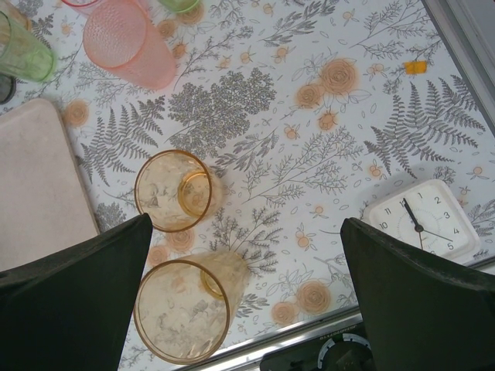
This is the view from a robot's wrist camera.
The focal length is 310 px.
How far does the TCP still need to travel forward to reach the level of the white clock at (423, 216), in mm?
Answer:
97 millimeters
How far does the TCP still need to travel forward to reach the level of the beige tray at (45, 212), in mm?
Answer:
165 millimeters
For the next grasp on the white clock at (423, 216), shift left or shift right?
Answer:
right
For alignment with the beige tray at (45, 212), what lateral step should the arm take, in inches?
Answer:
11.4 inches to the left
